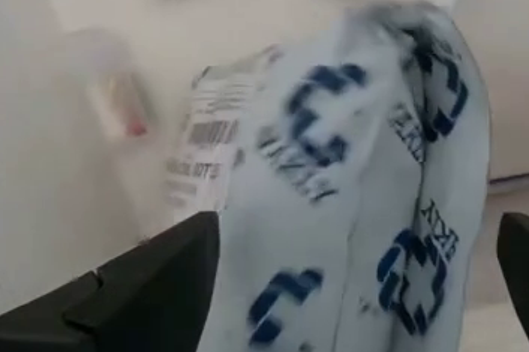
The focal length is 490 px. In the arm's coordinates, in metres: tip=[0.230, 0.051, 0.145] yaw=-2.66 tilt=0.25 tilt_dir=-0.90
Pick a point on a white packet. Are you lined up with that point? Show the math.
White packet: pixel (264, 204)
Spot straight below the gripper: (342, 232)
Error right in the picture ≈ -0.018 m
Error up in the picture ≈ 0.006 m
Picture right, in the arm's axes = (cos(yaw), sin(yaw)) = (cos(-2.66), sin(-2.66)) = (-0.886, -0.463)
Picture up, in the arm's axes = (-sin(yaw), cos(yaw)) = (0.463, -0.886)
Move = error right · picture right + error up · picture up = -0.018 · (-0.886, -0.463) + 0.006 · (0.463, -0.886) = (0.019, 0.003) m
New position = tip + move = (0.230, 0.051) + (0.019, 0.003) = (0.249, 0.054) m
Length of the move = √(0.019² + 0.003²) = 0.019 m
Lined up (within 0.02 m)? 0.019 < 0.02, so yes
